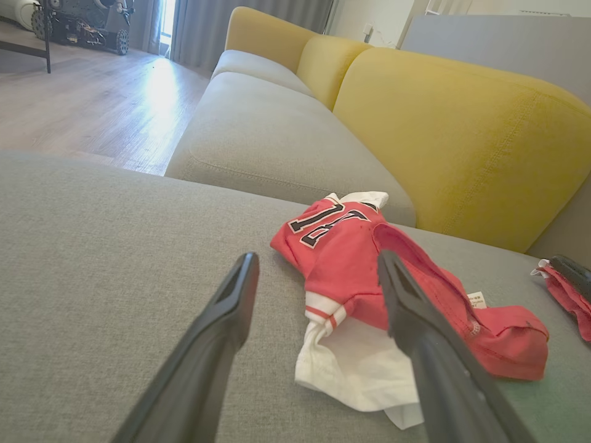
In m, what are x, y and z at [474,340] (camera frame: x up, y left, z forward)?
(-0.096, -0.145, 0.227)

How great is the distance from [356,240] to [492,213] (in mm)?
573

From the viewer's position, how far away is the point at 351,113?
4.377ft

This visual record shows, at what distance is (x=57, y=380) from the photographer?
0.165 m

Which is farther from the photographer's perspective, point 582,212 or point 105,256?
point 582,212

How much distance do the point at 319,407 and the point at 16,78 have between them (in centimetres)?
214.2

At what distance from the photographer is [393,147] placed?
3.096ft

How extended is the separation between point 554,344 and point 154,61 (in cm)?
346.2

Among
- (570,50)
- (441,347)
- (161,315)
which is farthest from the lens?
(570,50)

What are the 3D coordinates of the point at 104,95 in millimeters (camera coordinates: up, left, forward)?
(697, 1050, 1724)

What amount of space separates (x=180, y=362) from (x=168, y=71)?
3.131 metres

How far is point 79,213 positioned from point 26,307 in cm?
11.6

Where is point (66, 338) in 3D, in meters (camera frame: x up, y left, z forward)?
(-0.072, 0.141, 0.186)

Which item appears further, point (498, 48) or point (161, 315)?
point (498, 48)

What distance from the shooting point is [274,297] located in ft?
0.841

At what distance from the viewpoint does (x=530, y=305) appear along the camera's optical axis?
0.367 meters

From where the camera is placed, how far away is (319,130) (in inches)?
35.75

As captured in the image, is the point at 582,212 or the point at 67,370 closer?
the point at 67,370

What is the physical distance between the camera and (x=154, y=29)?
3.089 m

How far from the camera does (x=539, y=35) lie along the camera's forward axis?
85.5 cm

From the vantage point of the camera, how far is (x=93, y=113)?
1466 millimetres

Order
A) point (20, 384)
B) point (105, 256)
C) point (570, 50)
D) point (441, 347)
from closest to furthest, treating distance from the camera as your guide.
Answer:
1. point (441, 347)
2. point (20, 384)
3. point (105, 256)
4. point (570, 50)

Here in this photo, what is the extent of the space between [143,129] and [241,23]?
5.201 ft
